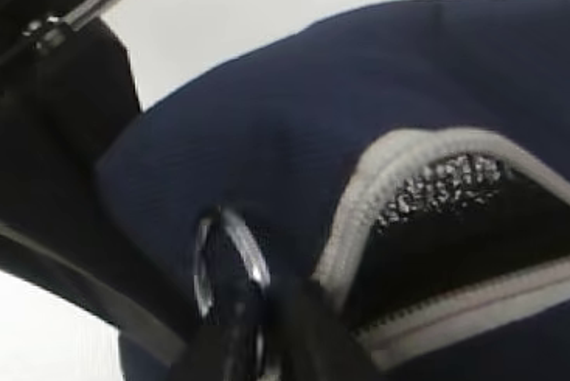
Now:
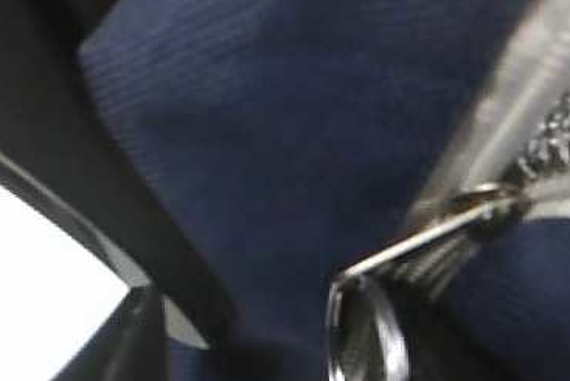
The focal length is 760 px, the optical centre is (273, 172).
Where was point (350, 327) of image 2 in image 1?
on the gripper
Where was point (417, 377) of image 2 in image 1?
on the gripper
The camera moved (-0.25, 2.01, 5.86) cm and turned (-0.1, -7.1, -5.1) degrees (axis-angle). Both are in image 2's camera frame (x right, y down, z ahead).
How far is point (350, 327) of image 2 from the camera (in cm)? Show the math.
Same point in image 1: it moves with the camera, so can't triangulate
Depth by eye ≈ 11.0 cm
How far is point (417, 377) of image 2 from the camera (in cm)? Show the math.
Same point in image 1: it moves with the camera, so can't triangulate
Depth by eye ≈ 8.7 cm
